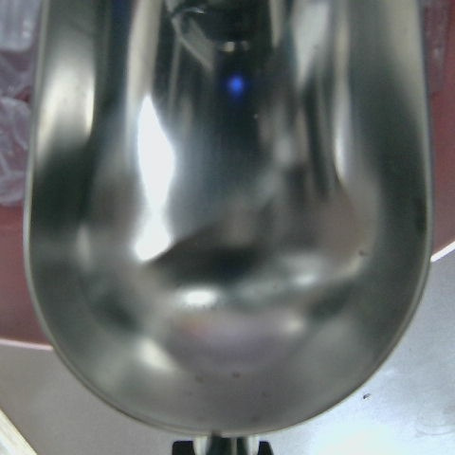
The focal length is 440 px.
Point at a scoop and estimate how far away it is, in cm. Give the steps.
Pixel: (229, 201)
Endpoints: (26, 218), (430, 218)
Size in the image = 430 - 26 = 404 px
True size ≈ 10.3 cm
Depth = focal length · true size / size in the image = 440 · 10.3 / 404 = 11.2 cm
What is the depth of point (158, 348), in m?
0.118
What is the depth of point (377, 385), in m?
0.332
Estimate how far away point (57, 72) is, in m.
0.103
